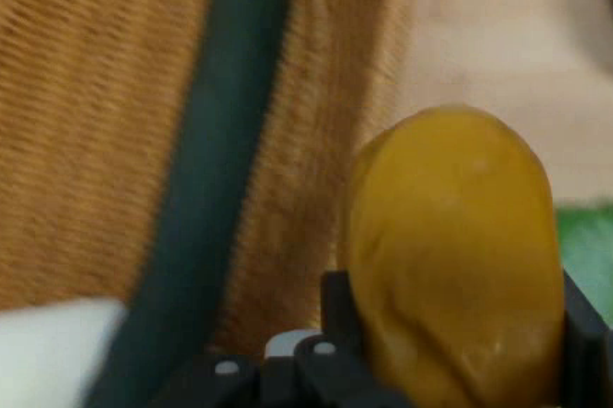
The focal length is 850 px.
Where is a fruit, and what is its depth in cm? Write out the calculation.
Pixel: (454, 270)
Edge pixels: (351, 291), (560, 260)
Size in the image = sqrt((560 - 351)**2 + (291 - 260)**2) = 211 px
Actual size ~ 4.1 cm
Depth = focal length * actual size / size in the image = 850 * 4.1 / 211 = 16.5 cm
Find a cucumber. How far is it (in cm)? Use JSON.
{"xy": [208, 176], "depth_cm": 32.2}
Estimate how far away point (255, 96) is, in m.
0.338
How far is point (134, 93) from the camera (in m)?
0.402
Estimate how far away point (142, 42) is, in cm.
40.8
